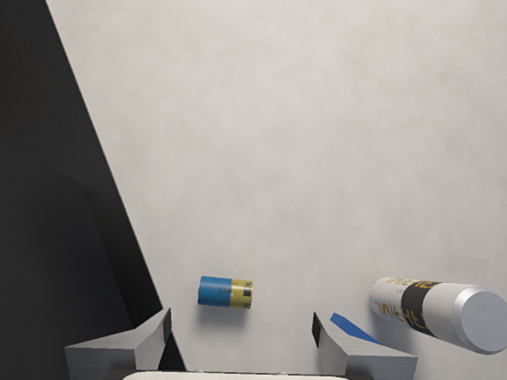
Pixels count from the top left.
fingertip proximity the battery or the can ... The battery.
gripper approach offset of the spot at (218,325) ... 13.3 cm.
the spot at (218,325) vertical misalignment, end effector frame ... Down by 10.8 cm.
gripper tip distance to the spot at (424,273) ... 30.2 cm.
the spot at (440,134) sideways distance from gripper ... Right by 28.4 cm.
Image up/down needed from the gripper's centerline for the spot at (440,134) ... Up.
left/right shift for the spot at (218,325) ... Left by 3.1 cm.
